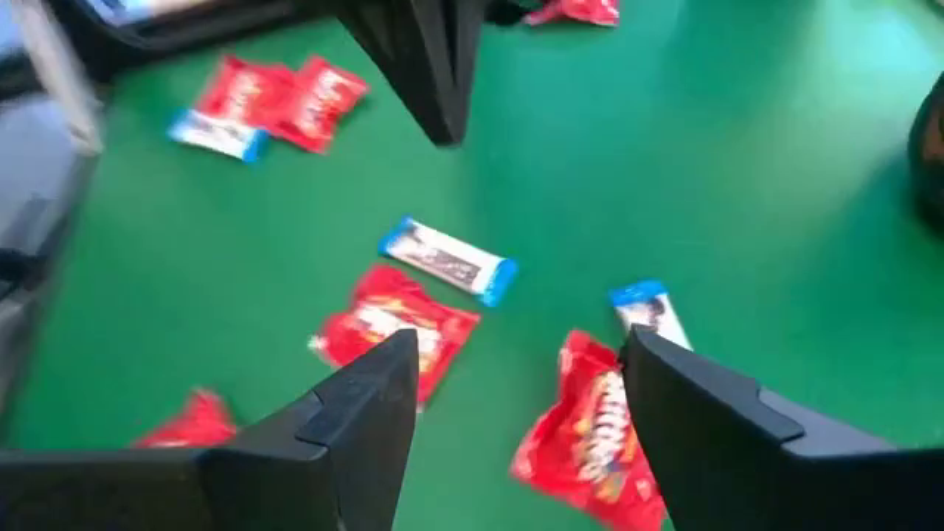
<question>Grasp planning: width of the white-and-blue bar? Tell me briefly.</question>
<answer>Around 2.9 cm across.</answer>
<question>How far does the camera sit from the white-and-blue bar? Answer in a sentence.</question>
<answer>The depth is 31.7 cm.</answer>
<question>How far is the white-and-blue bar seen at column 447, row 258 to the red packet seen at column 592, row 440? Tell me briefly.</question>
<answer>Straight line: 14.4 cm.</answer>
